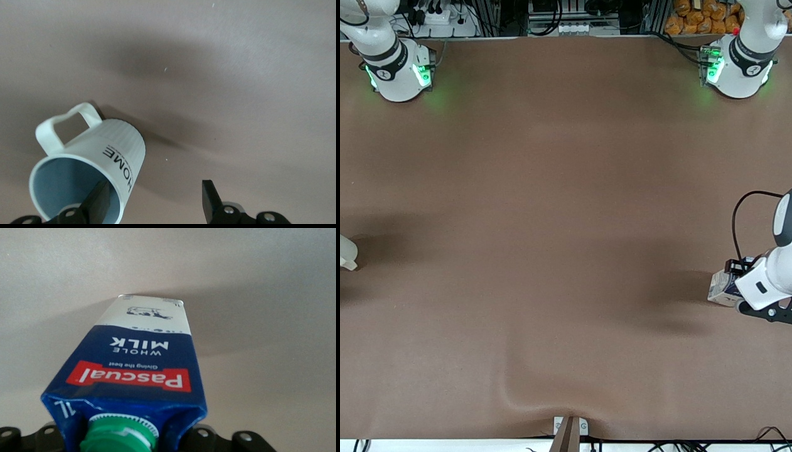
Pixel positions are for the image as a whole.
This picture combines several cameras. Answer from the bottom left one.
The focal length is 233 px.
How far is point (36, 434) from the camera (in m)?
0.111
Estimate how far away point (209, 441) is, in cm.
10.6
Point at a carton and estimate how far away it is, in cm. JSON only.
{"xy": [139, 357], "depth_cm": 12.1}
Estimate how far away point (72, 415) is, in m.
0.092
